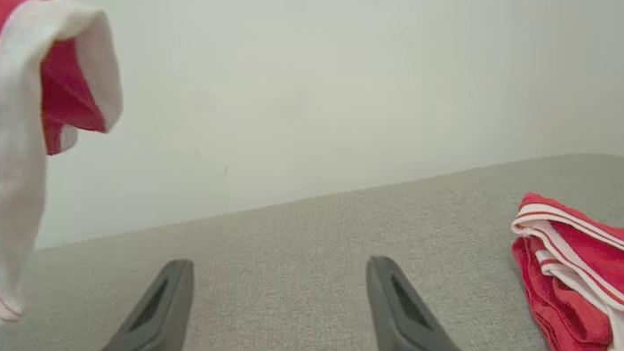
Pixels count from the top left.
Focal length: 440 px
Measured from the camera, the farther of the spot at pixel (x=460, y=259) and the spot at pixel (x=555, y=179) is the spot at pixel (x=555, y=179).
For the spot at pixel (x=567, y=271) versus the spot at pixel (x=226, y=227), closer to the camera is the spot at pixel (x=567, y=271).
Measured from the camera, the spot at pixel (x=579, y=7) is 23 inches away.
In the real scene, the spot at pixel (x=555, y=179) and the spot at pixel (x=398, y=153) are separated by 9 inches, point to point.
